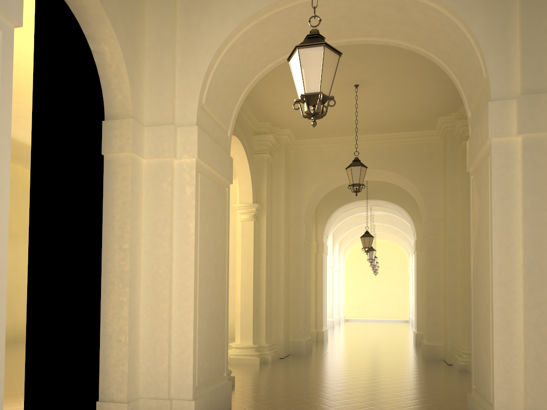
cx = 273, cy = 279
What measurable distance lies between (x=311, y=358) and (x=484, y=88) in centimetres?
921

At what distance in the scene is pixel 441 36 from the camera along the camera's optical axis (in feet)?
20.1

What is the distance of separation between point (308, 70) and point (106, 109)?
10.3 ft

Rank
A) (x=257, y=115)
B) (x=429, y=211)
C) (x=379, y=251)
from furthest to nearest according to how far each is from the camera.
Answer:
(x=379, y=251) > (x=429, y=211) > (x=257, y=115)

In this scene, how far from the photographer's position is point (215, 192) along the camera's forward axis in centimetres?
687

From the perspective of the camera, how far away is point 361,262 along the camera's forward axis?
40.3 m

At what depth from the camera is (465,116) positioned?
39.0 feet

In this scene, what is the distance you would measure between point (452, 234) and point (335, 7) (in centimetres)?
776

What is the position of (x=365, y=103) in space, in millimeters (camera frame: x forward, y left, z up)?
(11634, -2278, 4387)

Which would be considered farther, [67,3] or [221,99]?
[221,99]

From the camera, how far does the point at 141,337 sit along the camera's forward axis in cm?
613

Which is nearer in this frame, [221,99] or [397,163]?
[221,99]

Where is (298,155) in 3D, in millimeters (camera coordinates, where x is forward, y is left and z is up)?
(14563, -773, 3862)

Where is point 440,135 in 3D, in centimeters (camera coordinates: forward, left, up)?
(1326, -475, 408)

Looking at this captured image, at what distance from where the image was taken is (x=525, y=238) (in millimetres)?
5109

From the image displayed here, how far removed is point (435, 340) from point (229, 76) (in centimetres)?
971

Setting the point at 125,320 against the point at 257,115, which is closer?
the point at 125,320

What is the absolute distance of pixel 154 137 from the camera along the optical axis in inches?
242

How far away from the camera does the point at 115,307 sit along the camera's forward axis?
19.4 ft

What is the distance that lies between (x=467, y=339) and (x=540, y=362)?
6.85 m

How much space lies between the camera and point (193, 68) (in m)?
6.22

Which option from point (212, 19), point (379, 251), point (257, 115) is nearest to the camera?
point (212, 19)

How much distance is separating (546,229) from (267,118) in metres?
9.05
